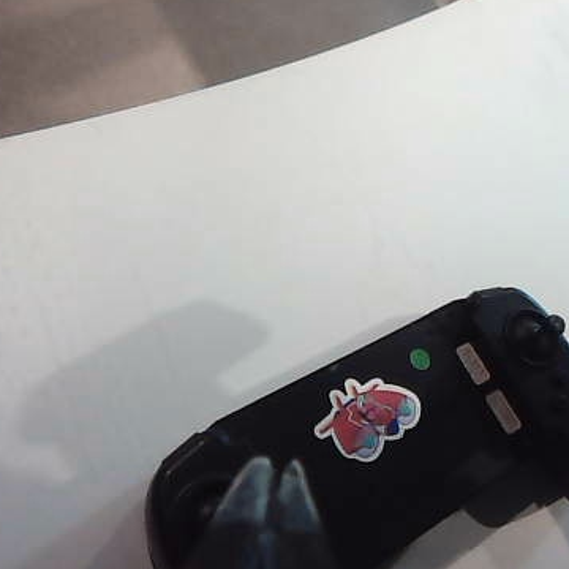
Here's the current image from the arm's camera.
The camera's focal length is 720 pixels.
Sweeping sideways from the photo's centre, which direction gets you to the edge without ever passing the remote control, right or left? left
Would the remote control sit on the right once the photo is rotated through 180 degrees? no
